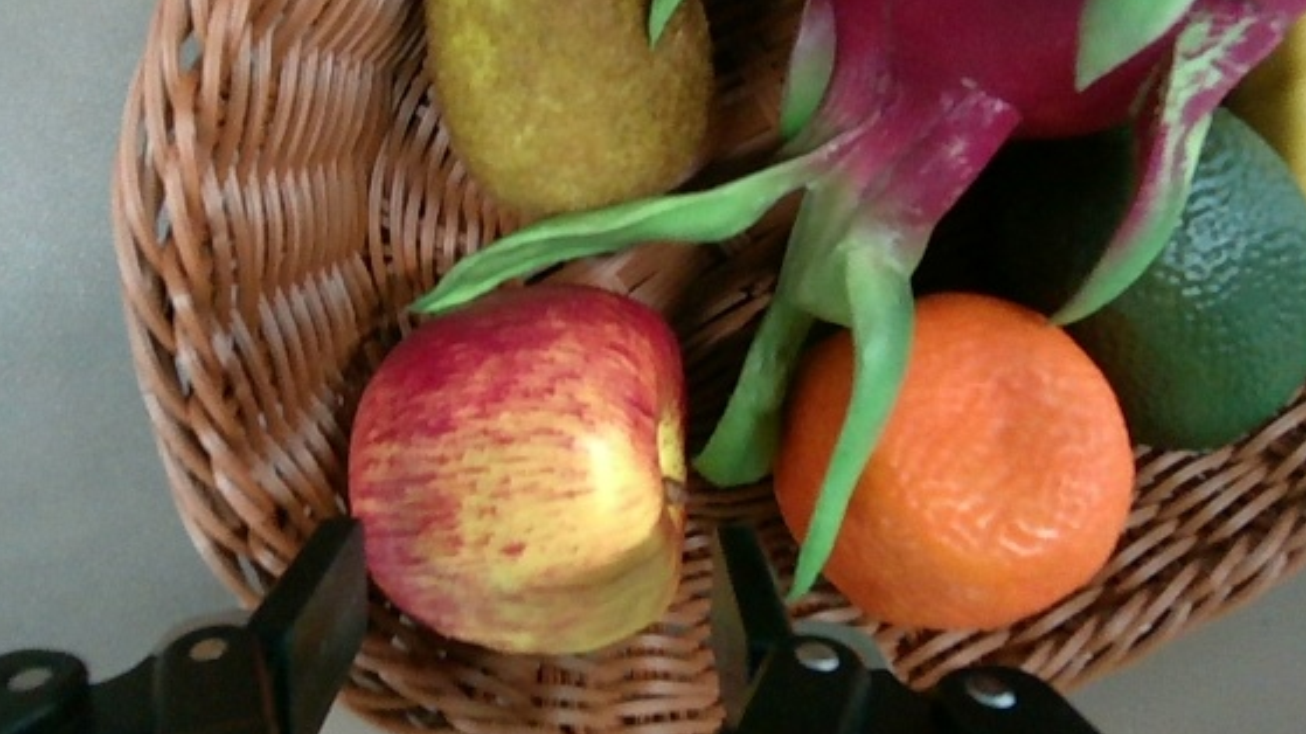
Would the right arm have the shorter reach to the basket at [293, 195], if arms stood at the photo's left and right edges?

No.

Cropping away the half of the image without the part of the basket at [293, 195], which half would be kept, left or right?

Left.

